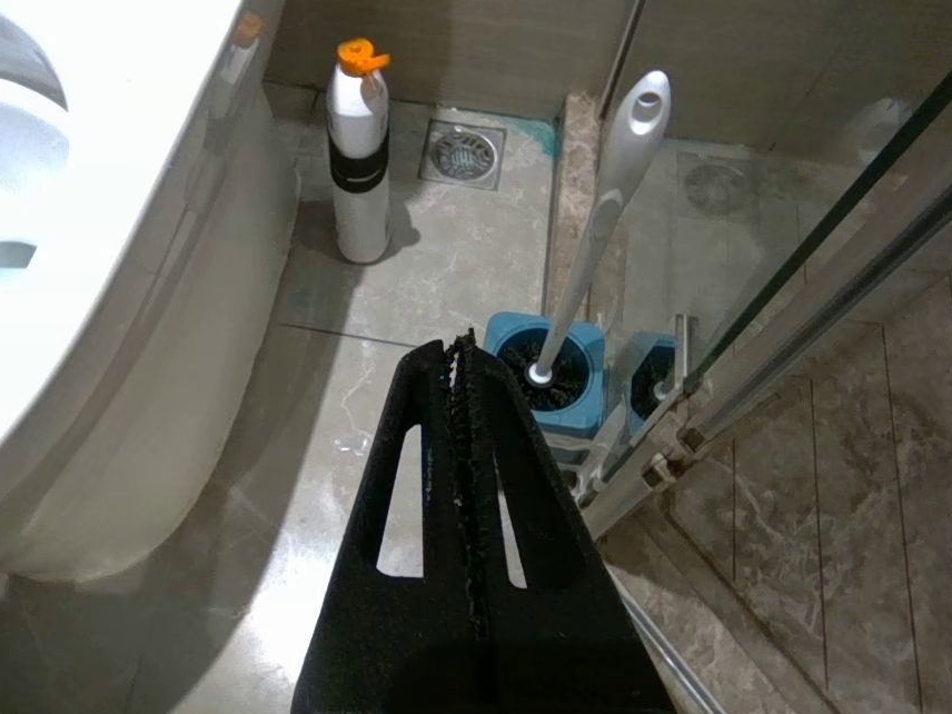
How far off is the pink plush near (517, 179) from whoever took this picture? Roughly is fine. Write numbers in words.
not in this picture
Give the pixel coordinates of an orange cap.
(357, 58)
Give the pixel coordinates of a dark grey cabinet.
not found
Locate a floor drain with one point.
(462, 155)
